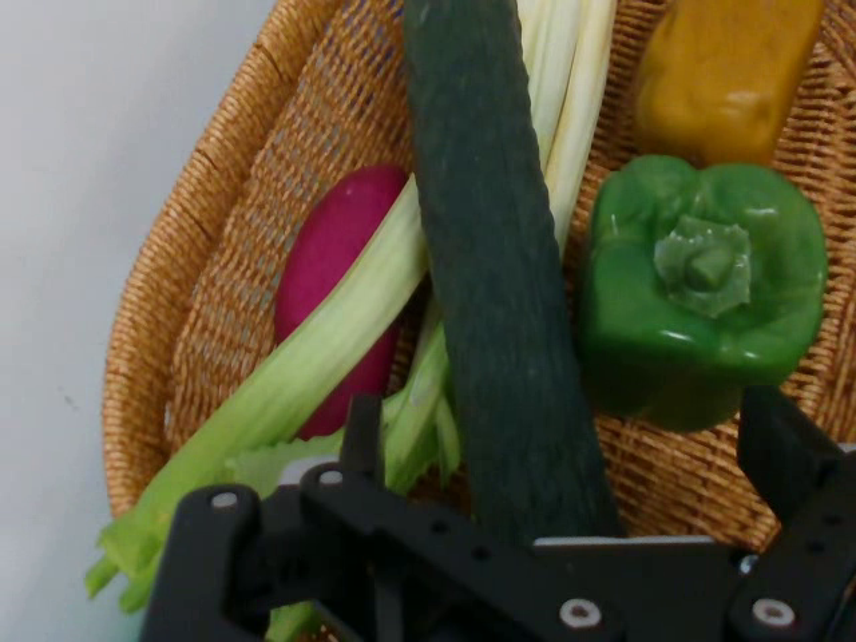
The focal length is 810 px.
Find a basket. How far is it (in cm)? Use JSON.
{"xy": [310, 113], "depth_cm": 31.8}
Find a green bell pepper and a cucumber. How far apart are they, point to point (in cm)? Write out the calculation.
Green bell pepper: at (702, 274), depth: about 21.1 cm
Cucumber: at (539, 484), depth: about 19.5 cm
Difference in the image plane: about 6.8 cm
Depth difference = 21.1 - 19.5 = 1.6 cm
Distance = sqrt(difference in the image plane^2 + depth difference^2) = sqrt(6.8^2 + 1.6^2) = 7.0 cm
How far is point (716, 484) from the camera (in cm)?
26.8
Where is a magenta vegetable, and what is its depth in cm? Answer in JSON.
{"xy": [343, 221], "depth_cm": 28.0}
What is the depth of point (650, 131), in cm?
28.4
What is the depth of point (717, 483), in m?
0.267
